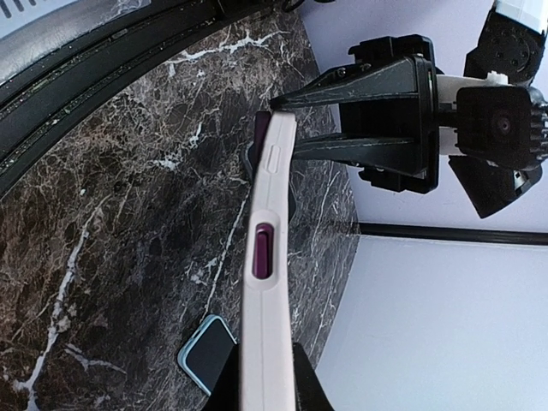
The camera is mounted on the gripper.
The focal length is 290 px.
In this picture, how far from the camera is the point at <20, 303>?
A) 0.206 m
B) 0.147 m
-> B) 0.147 m
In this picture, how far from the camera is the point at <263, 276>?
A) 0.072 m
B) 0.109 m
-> A) 0.072 m
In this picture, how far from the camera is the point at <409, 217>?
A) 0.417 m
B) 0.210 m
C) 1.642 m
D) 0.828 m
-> D) 0.828 m
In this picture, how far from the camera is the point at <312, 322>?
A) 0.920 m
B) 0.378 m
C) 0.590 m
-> C) 0.590 m
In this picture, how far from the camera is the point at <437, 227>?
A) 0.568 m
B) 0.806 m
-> B) 0.806 m
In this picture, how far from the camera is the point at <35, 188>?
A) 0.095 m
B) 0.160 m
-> B) 0.160 m
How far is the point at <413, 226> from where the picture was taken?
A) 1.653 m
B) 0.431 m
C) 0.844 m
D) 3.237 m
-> C) 0.844 m
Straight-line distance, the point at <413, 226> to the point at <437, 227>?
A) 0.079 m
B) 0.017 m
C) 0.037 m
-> A) 0.079 m
